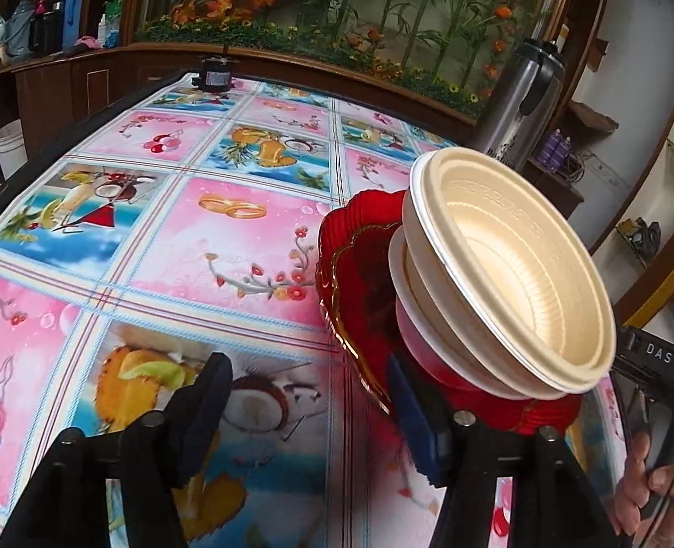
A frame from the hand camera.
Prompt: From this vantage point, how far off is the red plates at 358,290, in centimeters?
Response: 19.1 cm from the camera.

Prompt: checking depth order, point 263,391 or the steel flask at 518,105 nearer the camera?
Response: Going with point 263,391.

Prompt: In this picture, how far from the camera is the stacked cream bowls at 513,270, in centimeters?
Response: About 19.0 cm.

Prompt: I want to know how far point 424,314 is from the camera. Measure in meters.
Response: 0.130 m from the camera.

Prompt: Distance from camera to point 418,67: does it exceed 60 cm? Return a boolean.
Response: True

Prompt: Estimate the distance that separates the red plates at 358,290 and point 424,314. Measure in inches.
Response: Estimated: 2.6 in.

